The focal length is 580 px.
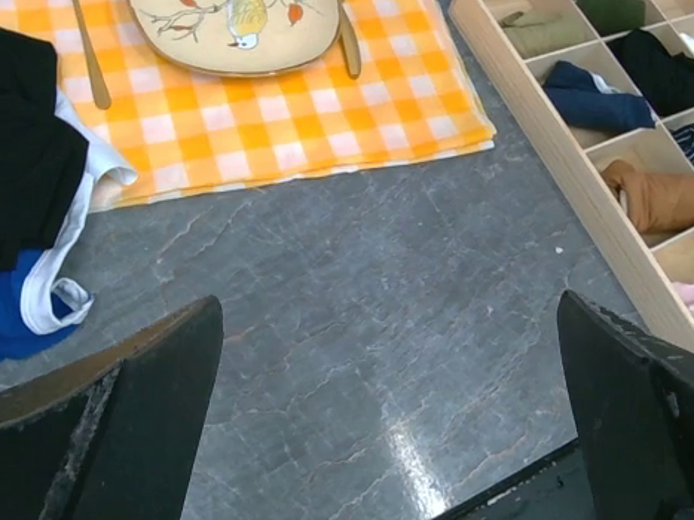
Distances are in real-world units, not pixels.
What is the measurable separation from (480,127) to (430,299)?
0.184 metres

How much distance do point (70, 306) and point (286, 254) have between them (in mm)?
161

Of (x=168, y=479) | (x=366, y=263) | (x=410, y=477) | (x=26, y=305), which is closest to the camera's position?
(x=168, y=479)

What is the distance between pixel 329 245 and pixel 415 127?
0.149 m

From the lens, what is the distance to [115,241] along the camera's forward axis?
46.3 centimetres

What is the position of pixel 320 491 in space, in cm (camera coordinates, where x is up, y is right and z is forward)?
(-16.4, -1.8, 42.2)

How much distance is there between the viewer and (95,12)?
1.747ft

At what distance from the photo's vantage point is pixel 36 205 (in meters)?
0.418

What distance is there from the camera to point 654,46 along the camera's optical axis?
1.919 feet

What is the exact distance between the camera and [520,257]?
0.522m

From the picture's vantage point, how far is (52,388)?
0.092 metres

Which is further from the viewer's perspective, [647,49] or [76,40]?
[647,49]

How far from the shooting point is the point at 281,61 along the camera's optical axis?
536mm

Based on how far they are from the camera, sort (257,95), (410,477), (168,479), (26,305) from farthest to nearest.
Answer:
(257,95) > (410,477) > (26,305) > (168,479)

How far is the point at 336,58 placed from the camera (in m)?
0.563

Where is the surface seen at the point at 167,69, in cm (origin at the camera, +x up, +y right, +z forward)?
(17.0, -15.9, 52.3)

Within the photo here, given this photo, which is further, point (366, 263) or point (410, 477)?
point (366, 263)

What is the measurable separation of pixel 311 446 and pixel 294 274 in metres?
0.134

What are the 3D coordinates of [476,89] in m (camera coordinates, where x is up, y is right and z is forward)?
(0.176, 0.133, 0.586)

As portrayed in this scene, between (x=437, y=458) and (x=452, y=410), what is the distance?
3.8cm

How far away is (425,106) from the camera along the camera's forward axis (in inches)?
21.97

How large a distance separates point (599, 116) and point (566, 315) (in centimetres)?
48.7

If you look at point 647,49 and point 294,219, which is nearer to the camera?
point 294,219
